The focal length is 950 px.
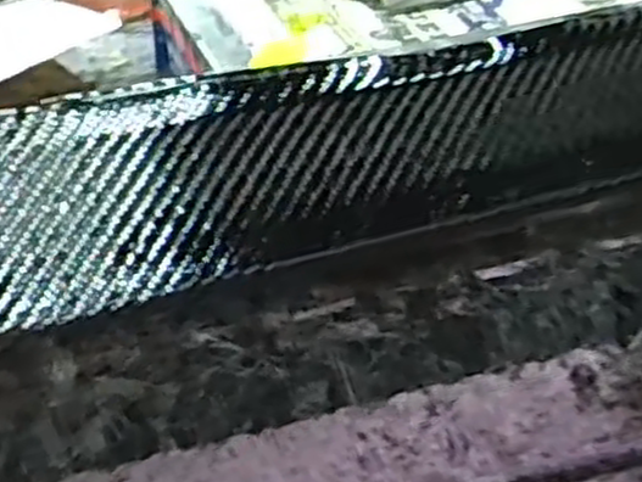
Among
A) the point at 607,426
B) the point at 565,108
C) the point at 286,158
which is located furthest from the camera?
the point at 607,426

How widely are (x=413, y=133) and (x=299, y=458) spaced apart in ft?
3.351

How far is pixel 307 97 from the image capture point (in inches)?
14.23

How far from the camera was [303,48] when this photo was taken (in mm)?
408

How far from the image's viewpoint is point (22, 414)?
38.4 centimetres

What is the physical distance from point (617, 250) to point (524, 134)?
124 millimetres

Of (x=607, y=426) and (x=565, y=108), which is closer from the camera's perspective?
(x=565, y=108)

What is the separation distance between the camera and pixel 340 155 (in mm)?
361

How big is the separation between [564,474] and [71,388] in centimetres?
81.2

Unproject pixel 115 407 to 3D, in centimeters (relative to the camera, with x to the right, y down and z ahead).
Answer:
(-8.6, 6.9, 39.2)

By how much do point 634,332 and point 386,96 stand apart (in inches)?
7.06

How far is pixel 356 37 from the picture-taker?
1.400ft

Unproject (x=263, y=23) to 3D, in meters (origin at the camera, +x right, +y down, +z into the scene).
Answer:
(-0.026, -0.100, 0.429)

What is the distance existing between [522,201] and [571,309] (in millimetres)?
98

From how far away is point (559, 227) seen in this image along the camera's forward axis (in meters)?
0.494

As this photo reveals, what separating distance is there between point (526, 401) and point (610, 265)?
1.030 metres

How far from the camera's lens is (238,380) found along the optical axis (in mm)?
407

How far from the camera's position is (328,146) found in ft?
1.180

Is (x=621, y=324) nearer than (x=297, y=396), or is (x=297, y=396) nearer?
(x=297, y=396)

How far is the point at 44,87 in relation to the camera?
0.621 metres

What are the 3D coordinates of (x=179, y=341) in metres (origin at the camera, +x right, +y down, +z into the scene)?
(-0.063, 0.044, 0.417)

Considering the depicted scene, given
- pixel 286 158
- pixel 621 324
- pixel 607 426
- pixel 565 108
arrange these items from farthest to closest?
1. pixel 607 426
2. pixel 621 324
3. pixel 565 108
4. pixel 286 158

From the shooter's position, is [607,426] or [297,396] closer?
[297,396]
